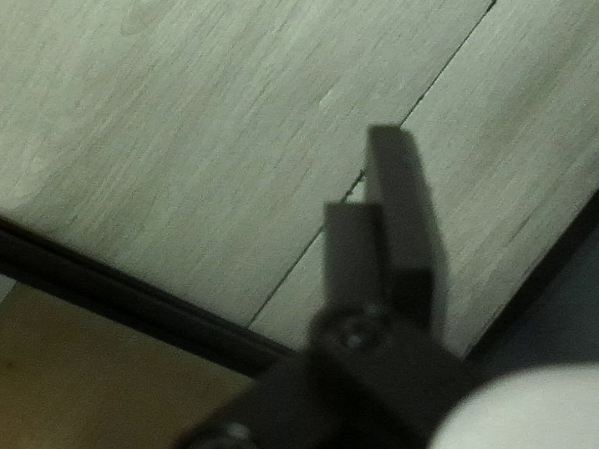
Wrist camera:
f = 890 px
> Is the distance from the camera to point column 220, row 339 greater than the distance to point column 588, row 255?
No.
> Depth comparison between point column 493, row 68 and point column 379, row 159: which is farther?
Point column 493, row 68.
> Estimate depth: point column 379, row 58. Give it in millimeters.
506 mm.
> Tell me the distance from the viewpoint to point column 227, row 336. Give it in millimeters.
550 mm.
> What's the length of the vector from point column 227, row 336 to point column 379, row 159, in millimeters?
427 mm.
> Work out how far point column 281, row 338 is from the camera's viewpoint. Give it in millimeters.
583 mm.
